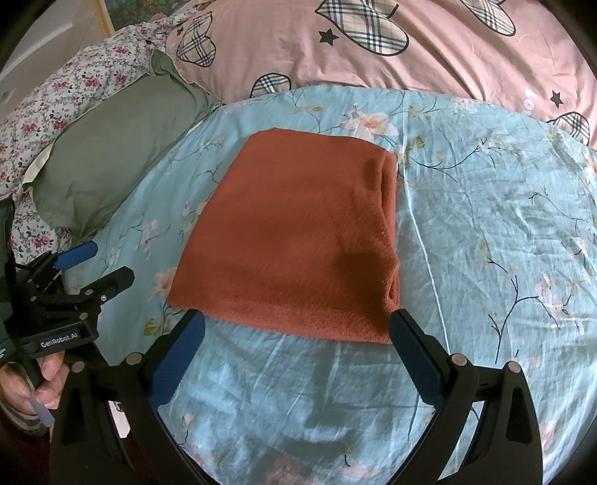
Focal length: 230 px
I need to know which of the spot at x=169, y=177 and the spot at x=335, y=153 is farther from the camera.
The spot at x=169, y=177.
I need to know which of the spot at x=166, y=314 and the spot at x=300, y=346 is farther from the camera.
The spot at x=166, y=314.
I need to know which of the spot at x=304, y=330 and the spot at x=399, y=132 is farther from the camera.
The spot at x=399, y=132.
Camera-to-spot at x=293, y=333 range?
187 mm.
What's the spatial distance between the spot at x=335, y=153 and the spot at x=169, y=177?
376 mm.
Report the point-to-point distance between the spot at x=166, y=314 and the spot at x=304, y=330.
171 mm.
Distance from the spot at x=399, y=132 to the spot at x=293, y=333?
353 mm.
